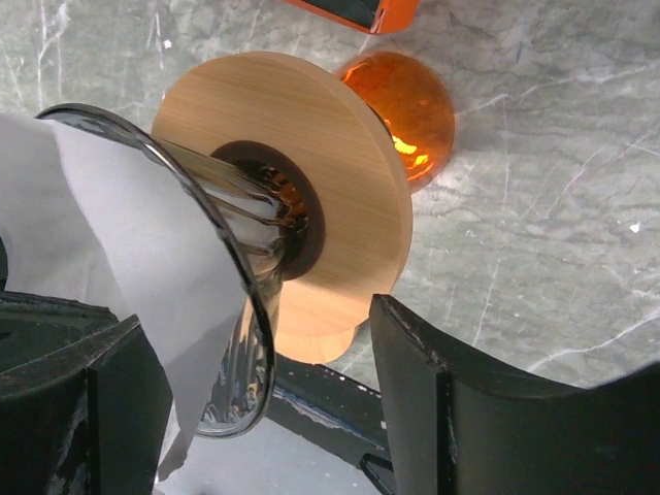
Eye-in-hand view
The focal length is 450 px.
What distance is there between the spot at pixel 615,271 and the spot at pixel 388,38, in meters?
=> roughly 0.188 m
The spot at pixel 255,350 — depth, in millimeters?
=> roughly 112 mm
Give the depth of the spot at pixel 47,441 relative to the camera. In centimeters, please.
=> roughly 6.3 cm
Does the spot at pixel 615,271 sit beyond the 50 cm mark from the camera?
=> nope
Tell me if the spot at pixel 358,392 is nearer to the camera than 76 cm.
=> yep
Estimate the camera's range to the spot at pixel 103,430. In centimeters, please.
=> roughly 8.2 cm
